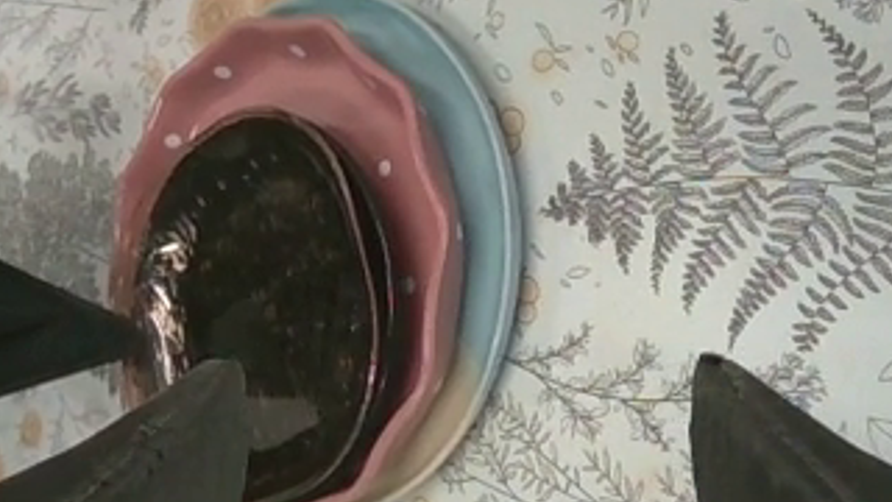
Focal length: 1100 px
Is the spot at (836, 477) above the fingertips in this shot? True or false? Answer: False.
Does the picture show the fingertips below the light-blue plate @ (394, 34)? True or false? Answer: True.
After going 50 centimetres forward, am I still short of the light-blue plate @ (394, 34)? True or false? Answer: False.
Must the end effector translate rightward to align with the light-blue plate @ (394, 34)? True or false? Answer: False.
